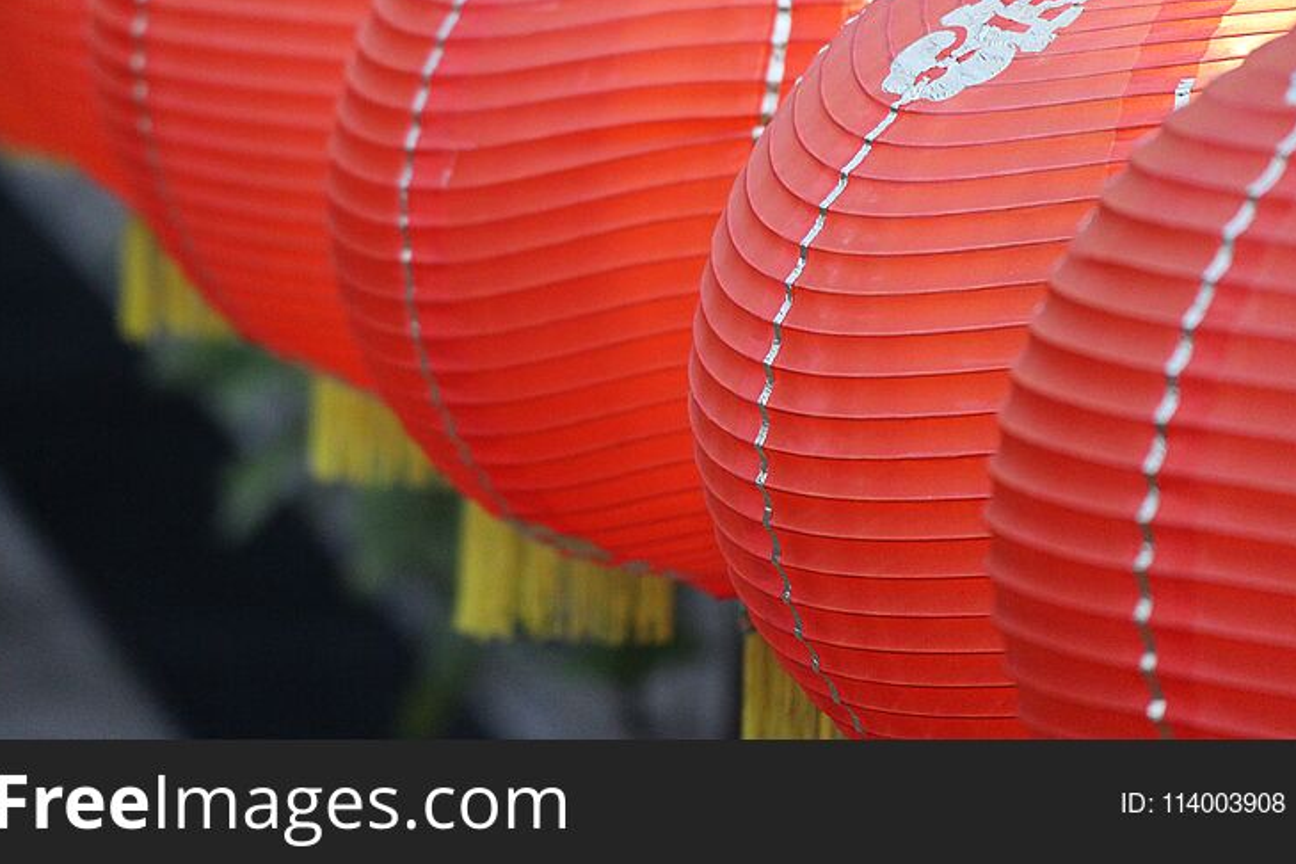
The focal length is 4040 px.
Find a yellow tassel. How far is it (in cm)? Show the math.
Location: (552, 591)
Opposite edges: (457, 566), (672, 624)
Size in pixels = sqrt((672 - 457)^2 + (624 - 566)^2) = 223 px
Physical size ≈ 10.4 cm
Depth = focal length * physical size / size in pixels = 4040 * 10.4 / 223 = 188.4 cm
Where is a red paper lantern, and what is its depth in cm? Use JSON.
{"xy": [653, 80], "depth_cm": 158.2}
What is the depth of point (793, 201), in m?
1.409
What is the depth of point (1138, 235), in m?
1.254
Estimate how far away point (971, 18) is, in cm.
142.3
